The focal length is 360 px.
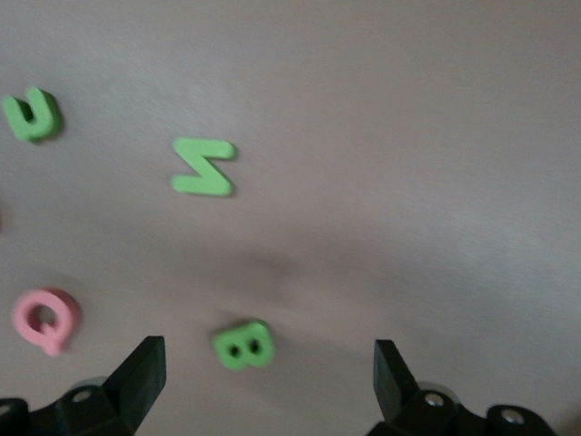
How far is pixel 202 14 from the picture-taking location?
0.636 feet

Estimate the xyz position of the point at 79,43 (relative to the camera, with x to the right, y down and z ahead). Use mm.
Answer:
(-116, -96, 195)

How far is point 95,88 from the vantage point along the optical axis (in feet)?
0.65

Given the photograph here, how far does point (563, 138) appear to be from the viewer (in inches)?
7.94

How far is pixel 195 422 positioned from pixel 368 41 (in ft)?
0.81

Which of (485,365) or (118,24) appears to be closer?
(118,24)

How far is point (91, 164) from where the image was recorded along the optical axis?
0.20 m

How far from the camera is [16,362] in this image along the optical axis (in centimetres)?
21.3

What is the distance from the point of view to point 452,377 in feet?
0.71

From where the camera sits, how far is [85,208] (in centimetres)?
20.4

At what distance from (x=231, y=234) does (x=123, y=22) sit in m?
0.13

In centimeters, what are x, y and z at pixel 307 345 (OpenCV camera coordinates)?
(1.0, 7.7, 21.3)

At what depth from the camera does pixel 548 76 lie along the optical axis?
19.8cm

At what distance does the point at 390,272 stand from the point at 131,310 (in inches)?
6.12

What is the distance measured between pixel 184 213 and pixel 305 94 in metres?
0.10

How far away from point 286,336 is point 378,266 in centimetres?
7.0

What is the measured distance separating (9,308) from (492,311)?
0.949 feet

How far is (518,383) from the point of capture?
21.7 cm

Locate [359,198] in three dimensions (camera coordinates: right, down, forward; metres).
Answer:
(0.040, -0.011, 0.204)
